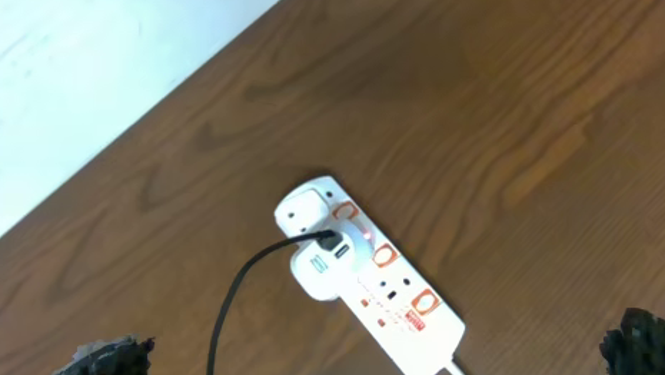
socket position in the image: (372,281)
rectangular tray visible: no
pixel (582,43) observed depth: 45.5 cm
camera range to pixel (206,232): 49.0 cm
